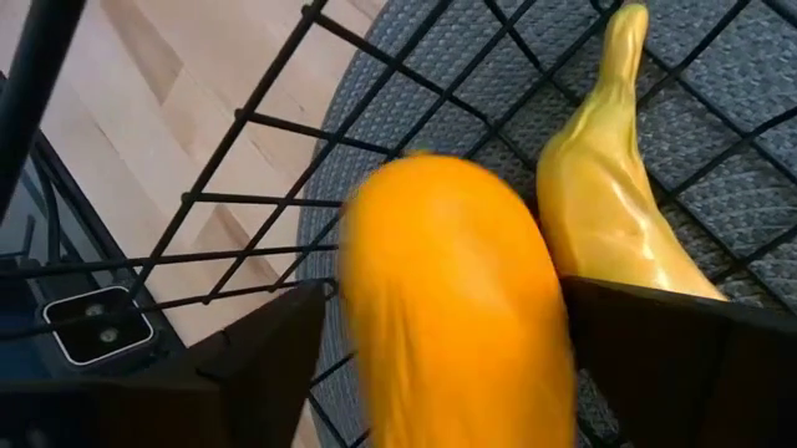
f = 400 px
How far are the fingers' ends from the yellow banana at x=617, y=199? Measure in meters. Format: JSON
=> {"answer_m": 0.049}
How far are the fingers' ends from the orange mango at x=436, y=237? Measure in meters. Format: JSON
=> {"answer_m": 0.025}
